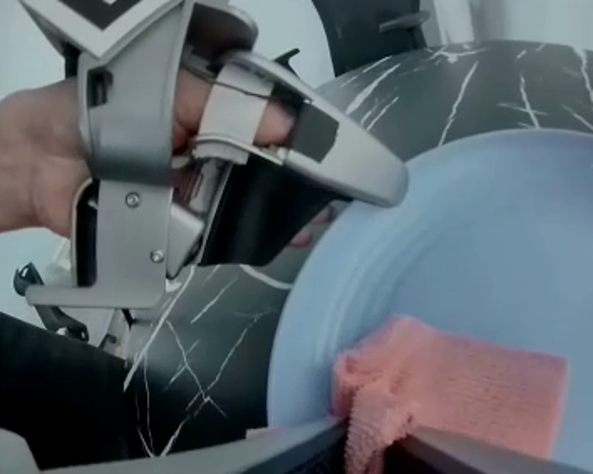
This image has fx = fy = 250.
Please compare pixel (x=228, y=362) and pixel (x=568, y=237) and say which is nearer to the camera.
Pixel (x=568, y=237).
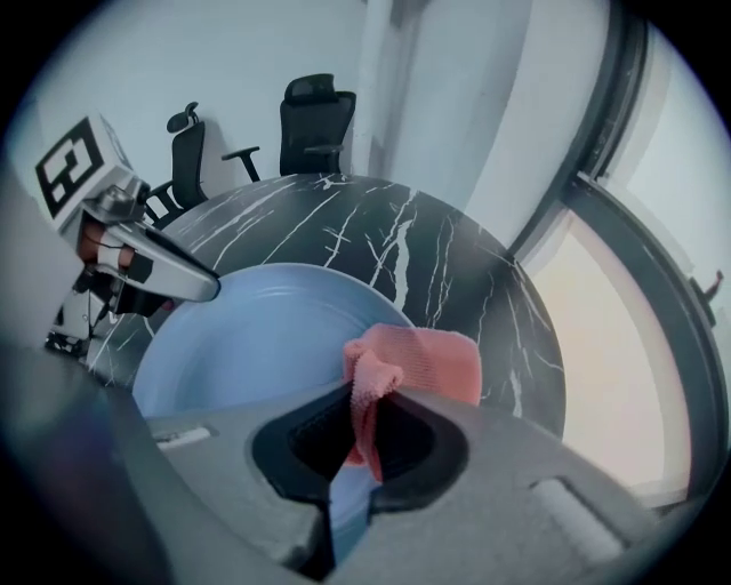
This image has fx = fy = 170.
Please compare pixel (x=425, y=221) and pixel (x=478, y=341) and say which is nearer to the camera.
Pixel (x=478, y=341).
